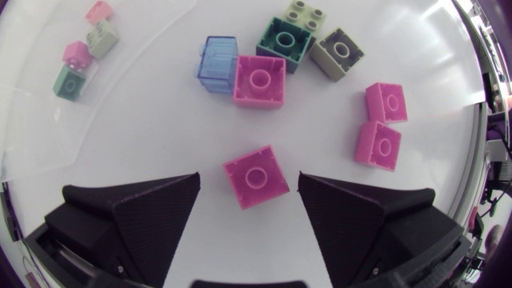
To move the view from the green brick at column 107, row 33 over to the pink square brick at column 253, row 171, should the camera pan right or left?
right
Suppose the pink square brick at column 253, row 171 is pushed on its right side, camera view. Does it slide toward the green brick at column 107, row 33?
yes
